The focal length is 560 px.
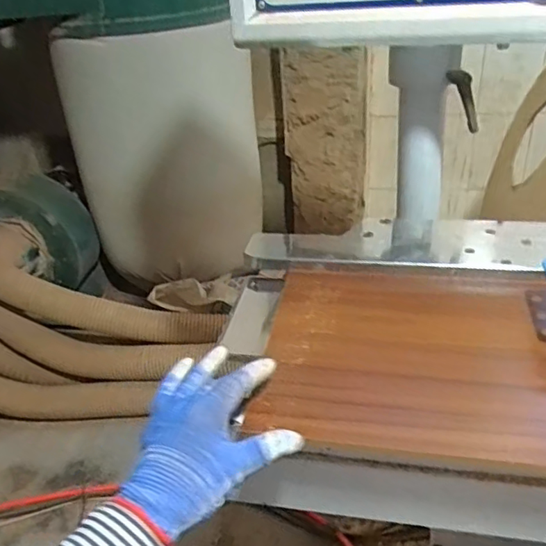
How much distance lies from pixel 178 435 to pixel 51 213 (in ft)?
5.21

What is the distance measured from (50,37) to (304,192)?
98.5cm

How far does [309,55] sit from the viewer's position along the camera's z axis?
73.05 inches

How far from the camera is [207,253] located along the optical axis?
75.99 inches

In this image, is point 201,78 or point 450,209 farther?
point 450,209

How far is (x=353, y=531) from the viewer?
1353mm

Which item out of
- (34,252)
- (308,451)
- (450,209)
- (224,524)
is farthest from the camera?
(450,209)

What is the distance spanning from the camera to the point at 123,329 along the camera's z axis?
177.8 centimetres

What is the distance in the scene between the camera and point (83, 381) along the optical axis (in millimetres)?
1783

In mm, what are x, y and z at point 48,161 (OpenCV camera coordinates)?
(-980, -488, 2428)

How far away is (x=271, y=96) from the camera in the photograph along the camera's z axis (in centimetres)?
213.0

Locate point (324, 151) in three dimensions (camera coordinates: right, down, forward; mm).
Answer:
(186, -445, 2024)

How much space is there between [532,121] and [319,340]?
98.4 centimetres

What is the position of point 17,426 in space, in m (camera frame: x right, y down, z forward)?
(-0.755, 0.452, 1.638)

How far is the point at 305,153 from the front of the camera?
202.6cm

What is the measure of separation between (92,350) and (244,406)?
4.771 feet

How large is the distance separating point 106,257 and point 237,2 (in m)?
1.48

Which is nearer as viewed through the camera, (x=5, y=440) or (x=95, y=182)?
(x=5, y=440)

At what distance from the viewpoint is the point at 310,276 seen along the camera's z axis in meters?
0.61

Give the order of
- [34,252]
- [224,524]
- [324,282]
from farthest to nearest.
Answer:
[34,252]
[224,524]
[324,282]

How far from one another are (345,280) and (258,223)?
58.41 inches

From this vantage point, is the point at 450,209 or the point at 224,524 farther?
the point at 450,209

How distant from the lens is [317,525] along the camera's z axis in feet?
4.36
